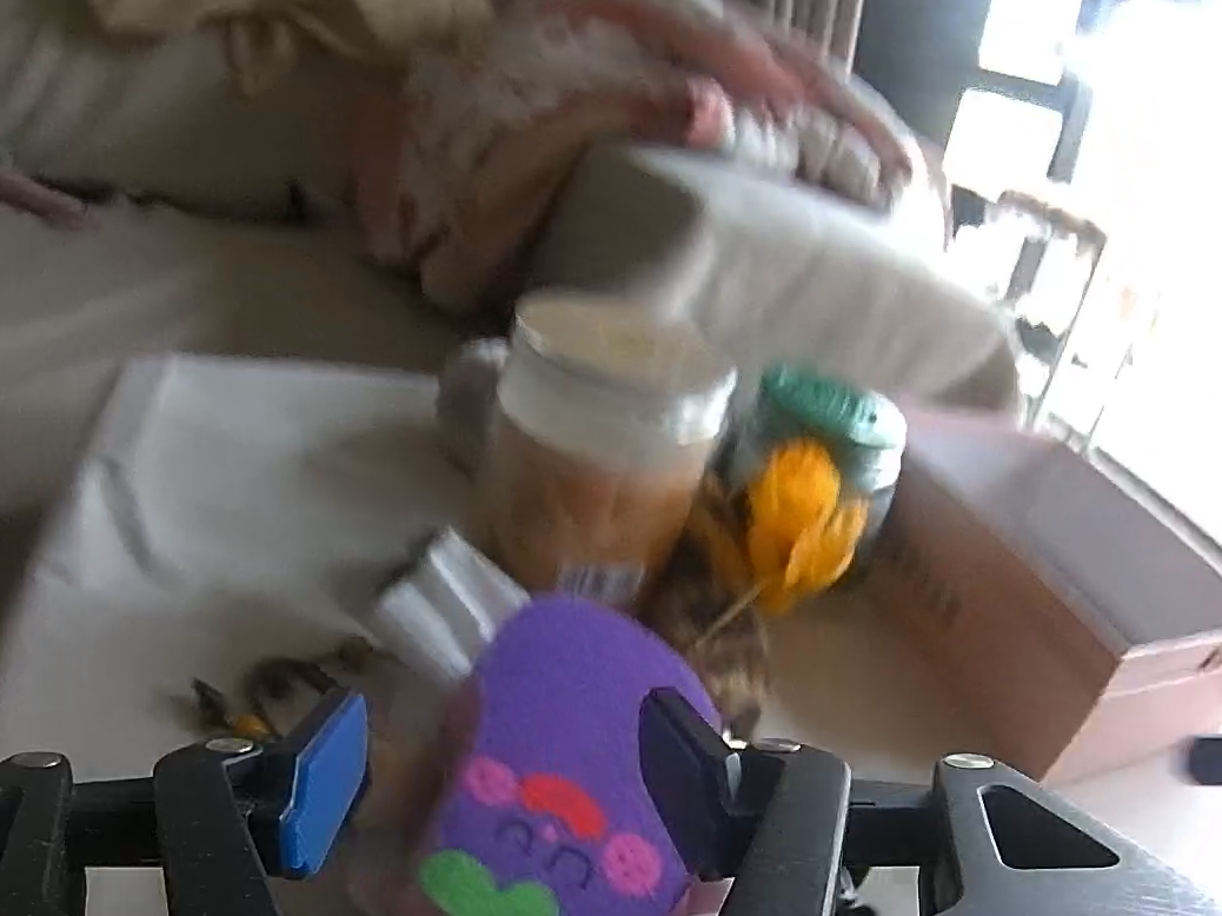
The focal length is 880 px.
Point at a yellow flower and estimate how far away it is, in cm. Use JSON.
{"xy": [801, 526], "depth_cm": 28.4}
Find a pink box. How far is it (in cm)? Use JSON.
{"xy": [1095, 643], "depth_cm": 25.7}
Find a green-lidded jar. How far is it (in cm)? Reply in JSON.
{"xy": [859, 425], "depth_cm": 32.9}
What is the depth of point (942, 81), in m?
0.983
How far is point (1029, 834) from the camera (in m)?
0.078
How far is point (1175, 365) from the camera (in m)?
1.993
